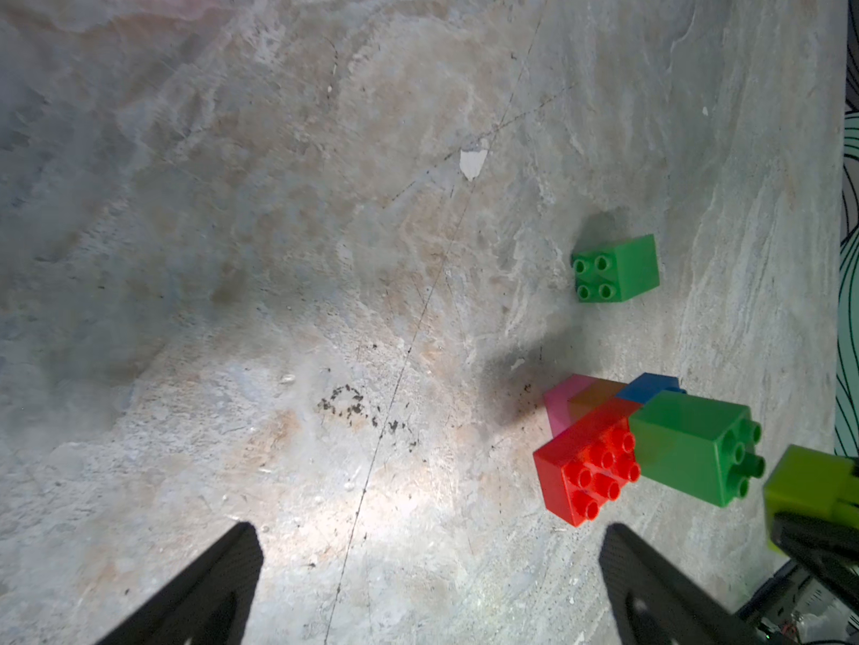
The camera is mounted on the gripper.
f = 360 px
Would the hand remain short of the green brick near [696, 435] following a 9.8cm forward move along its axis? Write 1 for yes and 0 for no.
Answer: 0
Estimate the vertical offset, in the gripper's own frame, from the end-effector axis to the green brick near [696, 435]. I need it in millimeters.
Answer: 22mm down
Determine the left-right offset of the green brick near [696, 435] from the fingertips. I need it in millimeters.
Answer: 116mm to the right
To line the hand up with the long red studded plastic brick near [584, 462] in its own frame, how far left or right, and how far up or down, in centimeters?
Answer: 7.3cm to the right; 4.2cm down
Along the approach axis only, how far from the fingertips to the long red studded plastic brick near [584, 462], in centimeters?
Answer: 6.4cm
